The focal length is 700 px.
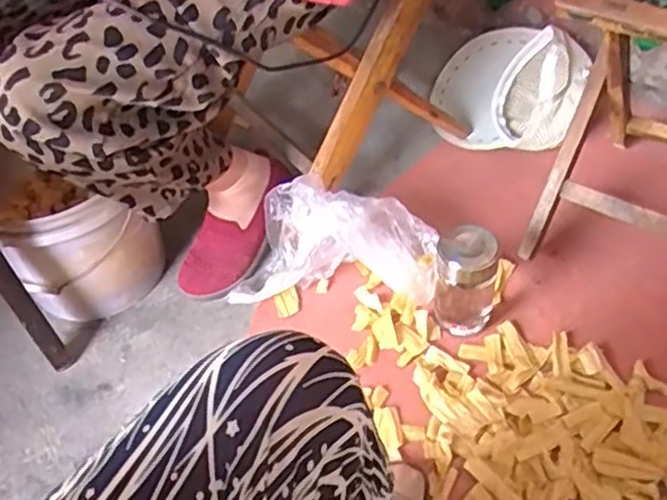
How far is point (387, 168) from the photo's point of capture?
1.189 meters

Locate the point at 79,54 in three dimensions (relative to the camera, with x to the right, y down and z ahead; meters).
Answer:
(-0.240, -0.185, 0.665)

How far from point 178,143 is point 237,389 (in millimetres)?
472

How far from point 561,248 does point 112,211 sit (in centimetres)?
62.9

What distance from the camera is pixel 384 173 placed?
1.190 meters

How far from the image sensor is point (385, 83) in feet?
3.166

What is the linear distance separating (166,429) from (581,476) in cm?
59.5

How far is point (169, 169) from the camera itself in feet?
2.601

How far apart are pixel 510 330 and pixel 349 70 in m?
0.419

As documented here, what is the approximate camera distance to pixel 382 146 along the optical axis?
1.181 meters

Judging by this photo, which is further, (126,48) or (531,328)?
(531,328)

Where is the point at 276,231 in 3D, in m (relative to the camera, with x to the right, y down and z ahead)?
(-0.083, -0.027, 1.022)

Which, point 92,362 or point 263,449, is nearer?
point 263,449

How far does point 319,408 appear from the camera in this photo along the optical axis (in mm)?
373

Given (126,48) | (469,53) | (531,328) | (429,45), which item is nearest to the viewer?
(126,48)

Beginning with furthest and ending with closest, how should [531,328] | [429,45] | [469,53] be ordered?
[429,45] → [469,53] → [531,328]

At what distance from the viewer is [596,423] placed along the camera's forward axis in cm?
83.1

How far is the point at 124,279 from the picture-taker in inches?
37.94

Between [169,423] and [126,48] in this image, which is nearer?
[169,423]

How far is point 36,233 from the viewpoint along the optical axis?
83.1 cm

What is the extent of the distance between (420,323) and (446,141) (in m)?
0.417

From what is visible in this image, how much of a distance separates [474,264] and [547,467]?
0.248 m

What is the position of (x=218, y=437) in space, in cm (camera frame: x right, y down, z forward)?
(-5.8, 9.5, 35.6)
